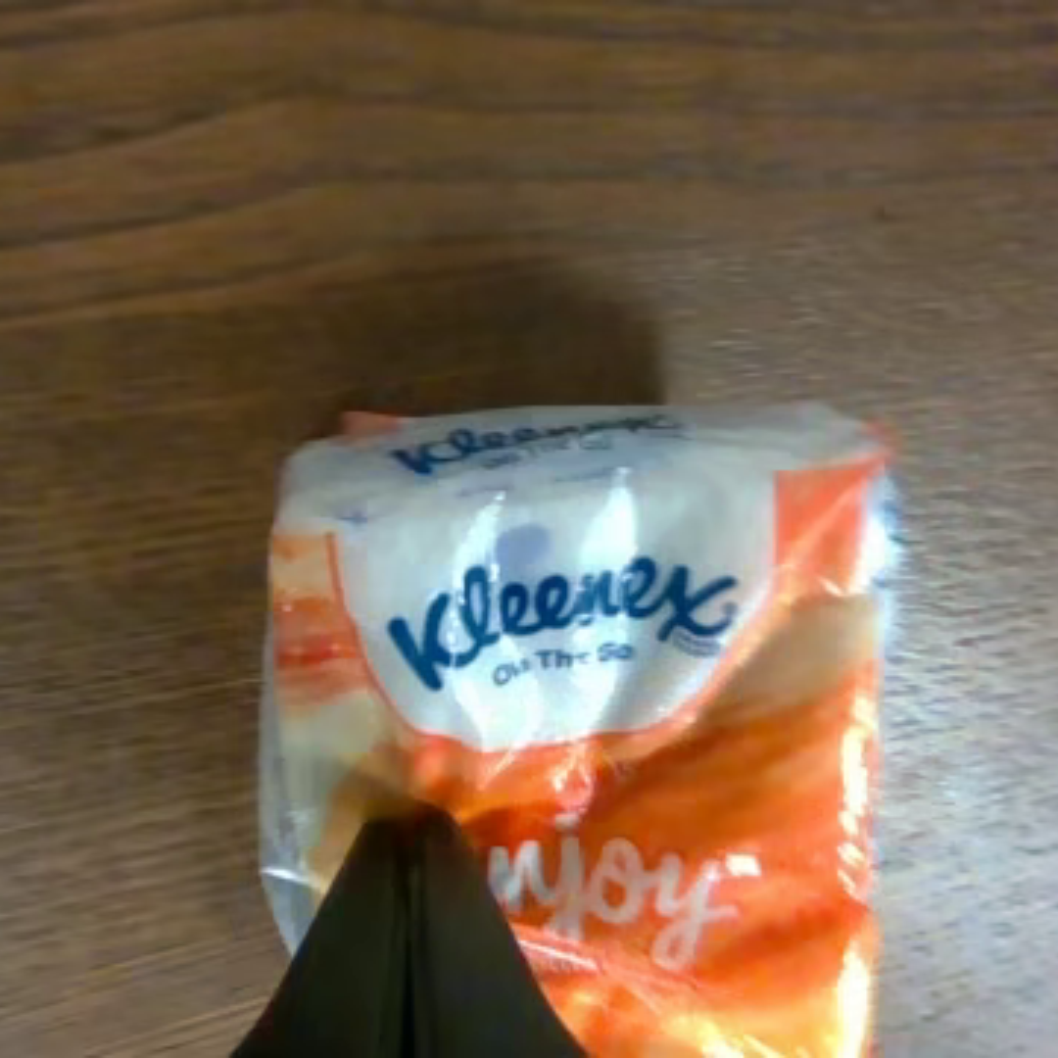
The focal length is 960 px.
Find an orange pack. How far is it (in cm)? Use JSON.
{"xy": [580, 577], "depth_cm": 8.4}
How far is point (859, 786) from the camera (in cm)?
9.4
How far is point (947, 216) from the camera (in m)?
0.111
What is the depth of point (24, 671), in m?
0.099
